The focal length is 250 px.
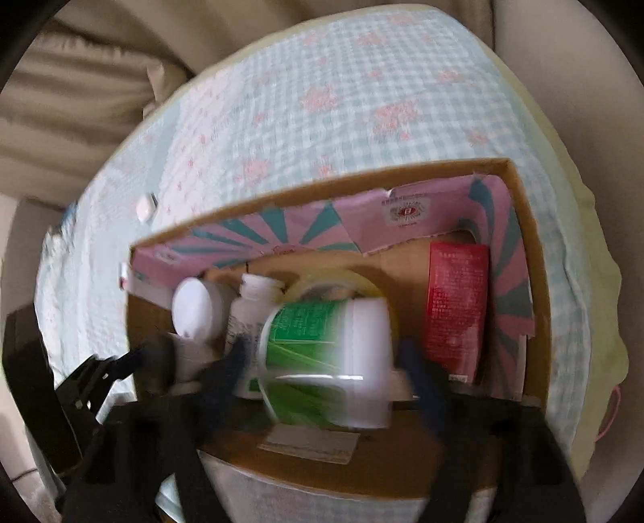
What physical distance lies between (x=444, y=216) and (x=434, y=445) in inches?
5.78

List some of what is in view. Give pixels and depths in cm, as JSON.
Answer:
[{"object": "white pill bottle", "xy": [250, 306], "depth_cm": 19.4}, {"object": "green-labelled white bottle", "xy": [322, 354], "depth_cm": 13.8}, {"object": "round white lid", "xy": [196, 307], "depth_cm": 21.4}, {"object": "open cardboard box", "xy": [527, 225], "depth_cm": 7.9}, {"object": "red packet", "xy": [457, 310], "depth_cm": 13.5}, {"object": "small white case", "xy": [146, 206], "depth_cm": 34.6}]

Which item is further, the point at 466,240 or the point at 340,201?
the point at 466,240

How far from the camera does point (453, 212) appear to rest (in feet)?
0.452

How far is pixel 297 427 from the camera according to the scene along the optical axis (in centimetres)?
16.1

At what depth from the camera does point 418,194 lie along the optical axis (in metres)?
0.119

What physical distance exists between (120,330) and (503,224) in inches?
22.61

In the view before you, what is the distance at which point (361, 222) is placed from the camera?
147mm

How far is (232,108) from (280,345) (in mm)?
375

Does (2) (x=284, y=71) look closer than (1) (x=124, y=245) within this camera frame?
Yes

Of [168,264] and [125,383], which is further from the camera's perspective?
[125,383]

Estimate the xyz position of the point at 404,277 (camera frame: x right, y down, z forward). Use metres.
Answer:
(0.064, 0.002, 0.186)

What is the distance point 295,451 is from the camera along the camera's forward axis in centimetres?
13.2

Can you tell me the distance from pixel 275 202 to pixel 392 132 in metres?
0.159

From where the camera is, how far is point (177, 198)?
32.7cm

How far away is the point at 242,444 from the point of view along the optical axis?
5.58 inches

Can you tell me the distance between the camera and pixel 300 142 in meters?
0.248

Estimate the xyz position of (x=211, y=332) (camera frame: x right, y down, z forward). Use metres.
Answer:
(-0.102, 0.052, 0.207)
